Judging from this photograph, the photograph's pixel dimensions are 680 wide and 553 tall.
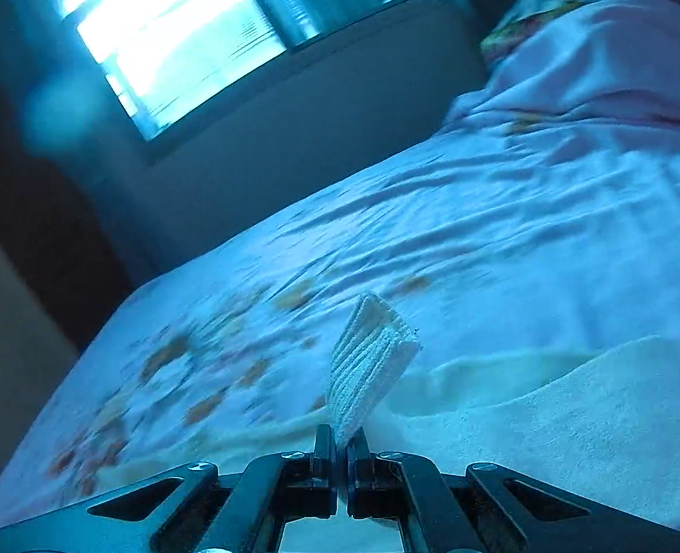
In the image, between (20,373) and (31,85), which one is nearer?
(31,85)

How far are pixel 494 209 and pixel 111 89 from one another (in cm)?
203.6

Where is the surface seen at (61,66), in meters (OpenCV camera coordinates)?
(-1.386, -1.118, 1.635)

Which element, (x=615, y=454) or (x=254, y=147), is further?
(x=254, y=147)

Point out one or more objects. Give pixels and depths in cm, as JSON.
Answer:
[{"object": "floral pink bedsheet", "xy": [540, 236], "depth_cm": 40.6}]

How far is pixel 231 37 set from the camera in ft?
5.881

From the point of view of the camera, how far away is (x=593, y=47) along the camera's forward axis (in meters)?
0.478

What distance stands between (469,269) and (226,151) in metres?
1.666

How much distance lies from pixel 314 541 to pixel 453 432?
0.117m

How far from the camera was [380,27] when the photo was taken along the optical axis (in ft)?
5.211

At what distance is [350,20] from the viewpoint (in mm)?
1613

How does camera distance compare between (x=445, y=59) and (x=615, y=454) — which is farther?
(x=445, y=59)

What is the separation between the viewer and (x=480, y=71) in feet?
5.224

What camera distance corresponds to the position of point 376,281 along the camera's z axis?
0.508 metres

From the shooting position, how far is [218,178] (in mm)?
1895

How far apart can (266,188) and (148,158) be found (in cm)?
63.2

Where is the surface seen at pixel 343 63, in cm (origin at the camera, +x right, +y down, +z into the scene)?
(1.4, -90.9, 166.2)

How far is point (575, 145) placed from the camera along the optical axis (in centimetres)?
53.6
